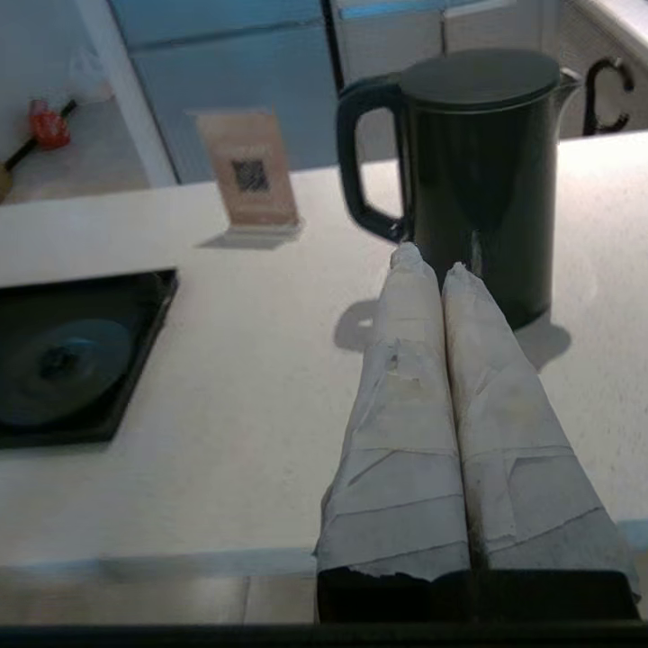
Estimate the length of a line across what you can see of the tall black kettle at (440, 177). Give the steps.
Actual size ≈ 18.9 cm
Edges: (339, 163), (554, 193)
Size in pixels = √((554 − 339)² + (193 − 163)²) = 217 px
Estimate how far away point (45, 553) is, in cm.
43.2
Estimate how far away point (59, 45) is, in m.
3.821
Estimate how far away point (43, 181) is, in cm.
308.4
